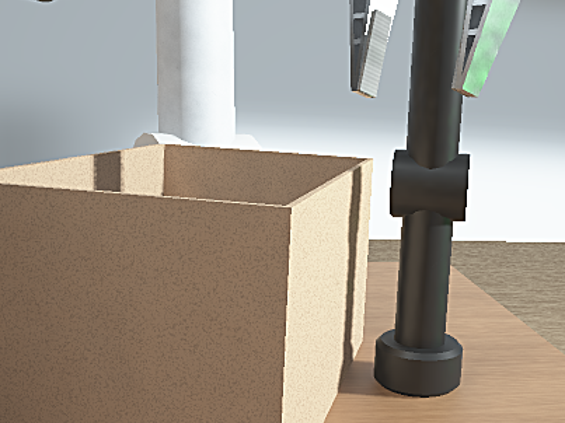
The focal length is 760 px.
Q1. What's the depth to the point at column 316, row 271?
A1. Close to 464 mm.

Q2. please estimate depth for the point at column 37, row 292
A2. It's 433 mm away.

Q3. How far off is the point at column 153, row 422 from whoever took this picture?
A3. Roughly 427 mm from the viewpoint.

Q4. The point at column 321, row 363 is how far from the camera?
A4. Depth: 509 mm.

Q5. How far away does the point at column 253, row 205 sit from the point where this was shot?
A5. It's about 394 mm away.

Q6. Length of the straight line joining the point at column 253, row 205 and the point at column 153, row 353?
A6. They're about 100 mm apart.

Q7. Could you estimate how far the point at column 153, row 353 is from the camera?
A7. 421 mm or so.

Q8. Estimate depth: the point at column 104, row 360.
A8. 429 mm.

